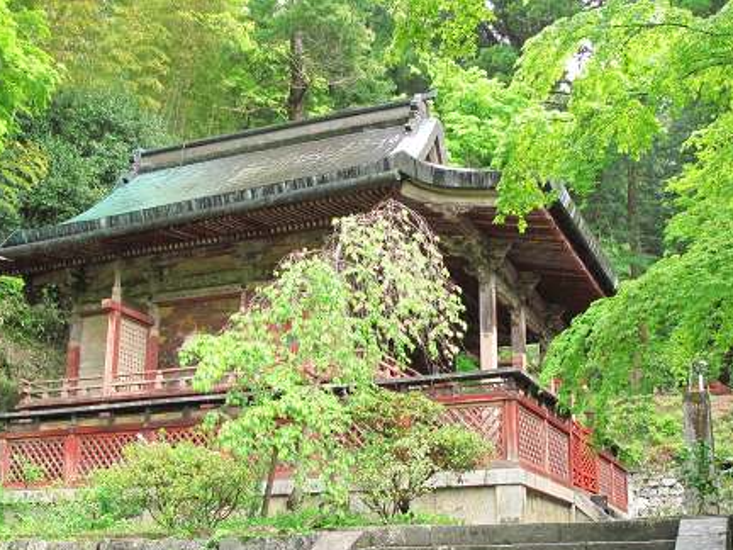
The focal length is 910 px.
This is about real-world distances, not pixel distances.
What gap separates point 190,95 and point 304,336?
61.8 feet

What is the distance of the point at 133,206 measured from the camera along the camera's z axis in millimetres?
16825

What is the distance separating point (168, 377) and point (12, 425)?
2.38 metres

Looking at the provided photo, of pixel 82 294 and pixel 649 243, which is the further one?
pixel 649 243

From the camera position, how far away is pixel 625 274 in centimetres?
2883

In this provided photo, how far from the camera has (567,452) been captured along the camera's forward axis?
41.8 ft

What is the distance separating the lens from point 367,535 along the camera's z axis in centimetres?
766

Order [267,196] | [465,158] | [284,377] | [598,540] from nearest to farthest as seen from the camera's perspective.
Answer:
[598,540] → [284,377] → [267,196] → [465,158]

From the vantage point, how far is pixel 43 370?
750 inches

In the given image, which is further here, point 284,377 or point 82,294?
point 82,294

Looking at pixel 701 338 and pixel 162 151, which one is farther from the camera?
pixel 162 151

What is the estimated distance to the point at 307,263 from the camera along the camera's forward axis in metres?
9.59

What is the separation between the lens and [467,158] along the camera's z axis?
80.5 feet

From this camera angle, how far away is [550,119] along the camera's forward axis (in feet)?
21.2

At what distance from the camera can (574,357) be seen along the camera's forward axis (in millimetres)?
6243

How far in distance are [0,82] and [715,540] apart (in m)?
15.2

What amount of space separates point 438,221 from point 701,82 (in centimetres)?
687

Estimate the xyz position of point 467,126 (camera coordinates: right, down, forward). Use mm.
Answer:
(2731, -3980, 24528)

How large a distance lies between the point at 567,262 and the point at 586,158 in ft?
26.9

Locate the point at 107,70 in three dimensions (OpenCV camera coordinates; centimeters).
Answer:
(-592, -467, 2171)

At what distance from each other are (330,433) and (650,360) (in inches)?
152

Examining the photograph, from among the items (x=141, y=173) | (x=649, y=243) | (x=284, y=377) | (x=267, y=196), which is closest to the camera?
(x=284, y=377)

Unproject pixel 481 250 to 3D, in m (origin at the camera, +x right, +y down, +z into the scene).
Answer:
(1.66, -0.35, 13.09)
